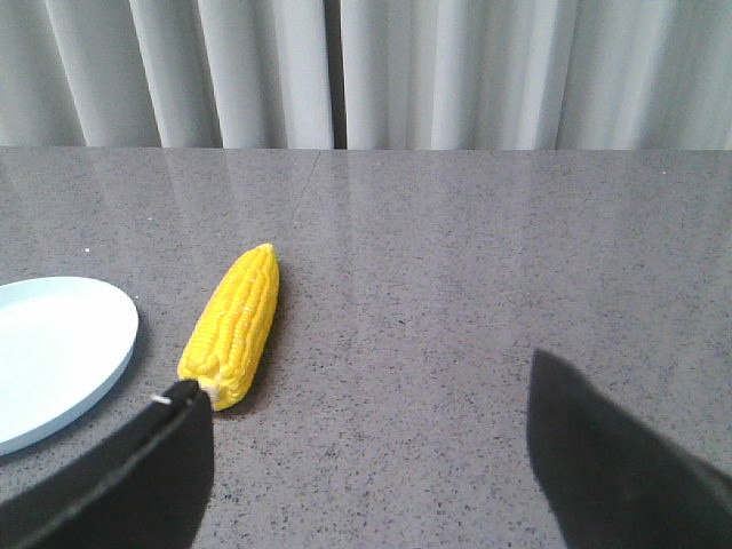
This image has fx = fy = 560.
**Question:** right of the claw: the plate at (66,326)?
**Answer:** no

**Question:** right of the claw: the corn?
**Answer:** no

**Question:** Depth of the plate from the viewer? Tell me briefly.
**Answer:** Maybe 0.453 meters.

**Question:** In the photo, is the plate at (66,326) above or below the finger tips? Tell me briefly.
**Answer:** In the photo, the plate at (66,326) is above the finger tips.

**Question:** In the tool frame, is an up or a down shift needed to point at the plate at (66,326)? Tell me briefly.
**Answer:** The gripper should go down.

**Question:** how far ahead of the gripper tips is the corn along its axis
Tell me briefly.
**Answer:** 0.219 meters forward.

